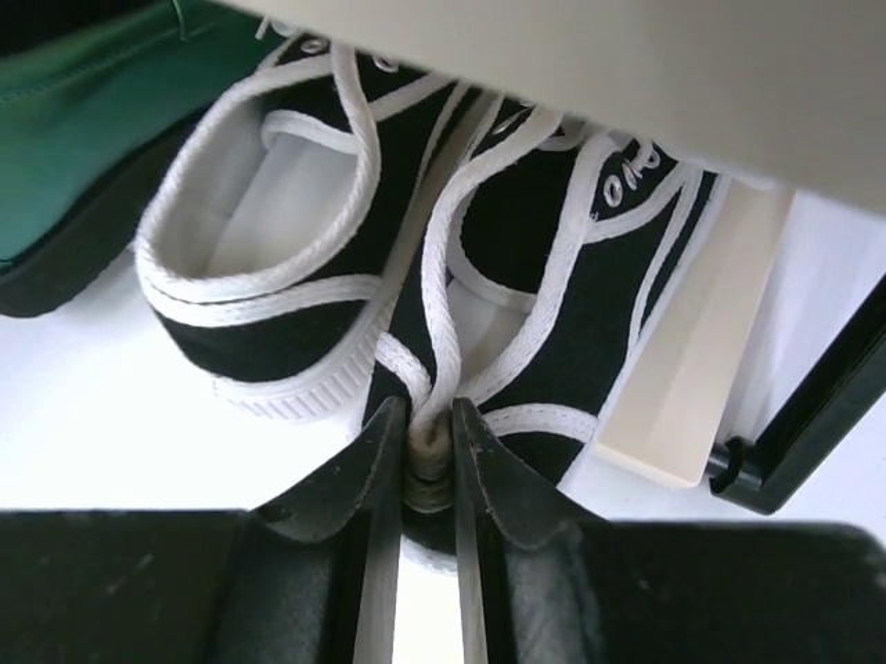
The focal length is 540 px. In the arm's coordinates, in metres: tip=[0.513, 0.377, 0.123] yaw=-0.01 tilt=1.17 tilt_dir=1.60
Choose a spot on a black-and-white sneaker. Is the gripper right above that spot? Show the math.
Black-and-white sneaker: at (568, 228)
Spot straight below the gripper: (429, 410)
Offset right in the image ≈ 0.039 m
Offset up in the image ≈ 0.052 m
Image right, in the arm's axes = (cos(yaw), sin(yaw)) = (cos(-0.01), sin(-0.01)) = (1.000, -0.010)
Image up, in the arm's axes = (-sin(yaw), cos(yaw)) = (0.010, 1.000)
Move = offset right × image right + offset up × image up = 0.039 × (1.000, -0.010) + 0.052 × (0.010, 1.000) = (0.040, 0.052) m
Target = tip + move = (0.513, 0.377) + (0.040, 0.052) = (0.553, 0.429) m
Length of the move = √(0.040² + 0.052²) = 0.066 m
Lined up (within 0.02 m)? 0.066 ≥ 0.02, so no
